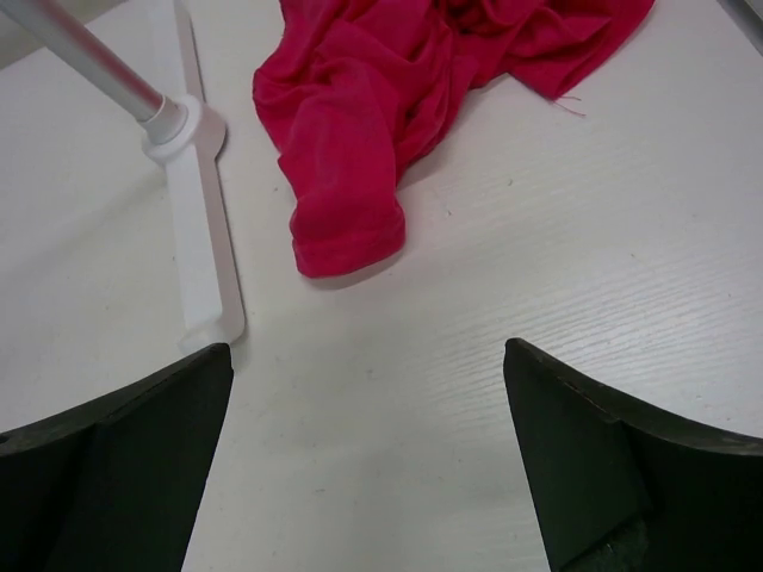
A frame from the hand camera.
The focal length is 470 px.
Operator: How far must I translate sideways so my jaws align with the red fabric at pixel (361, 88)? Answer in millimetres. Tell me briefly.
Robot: Probably 6mm to the left.
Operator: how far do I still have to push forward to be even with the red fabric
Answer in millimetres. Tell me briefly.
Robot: Looks like 164mm.
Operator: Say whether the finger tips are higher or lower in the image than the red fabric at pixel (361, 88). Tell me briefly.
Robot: In the image, the finger tips appear lower than the red fabric at pixel (361, 88).
